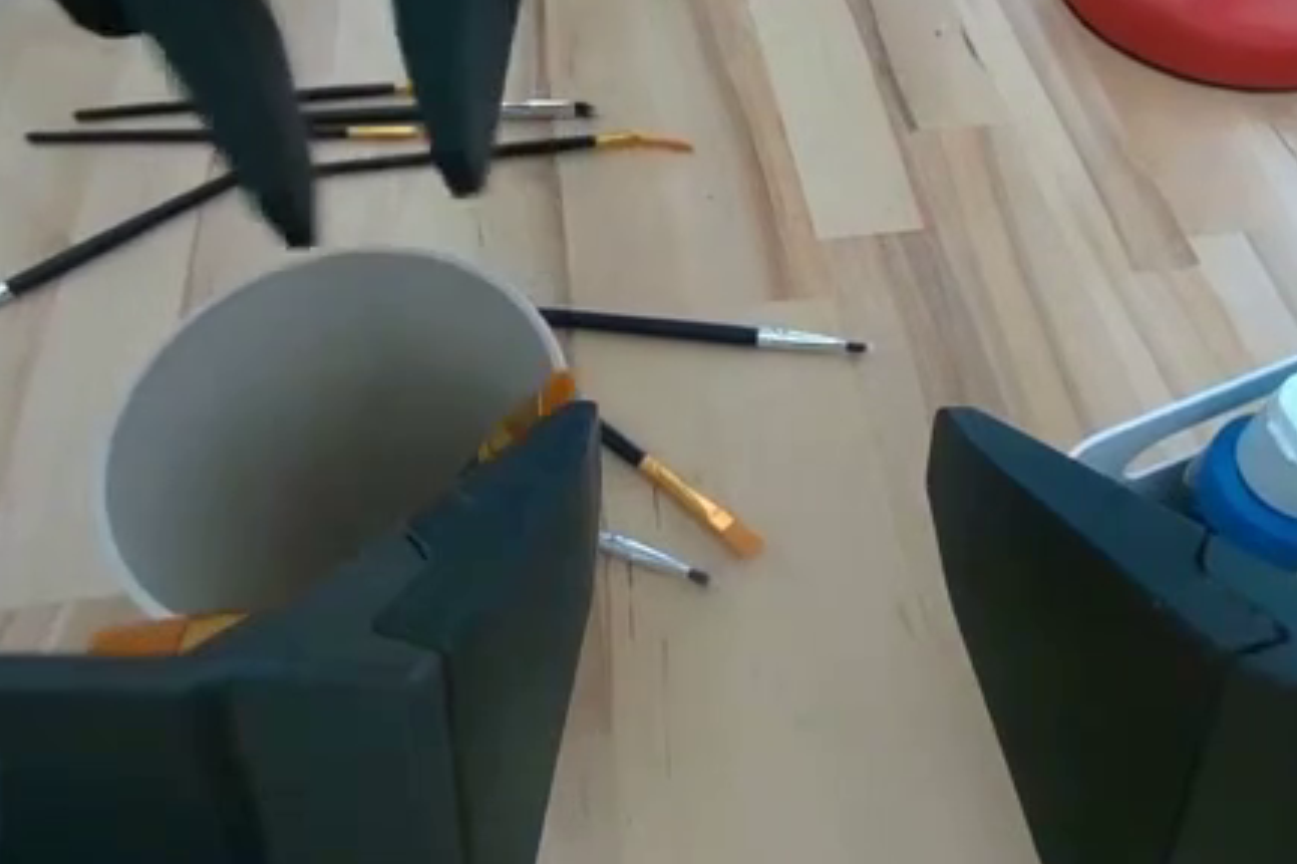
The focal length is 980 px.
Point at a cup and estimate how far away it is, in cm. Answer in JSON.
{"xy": [317, 404], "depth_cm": 21.9}
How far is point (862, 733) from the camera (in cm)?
26.3
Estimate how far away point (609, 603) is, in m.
0.283
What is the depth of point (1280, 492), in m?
0.209
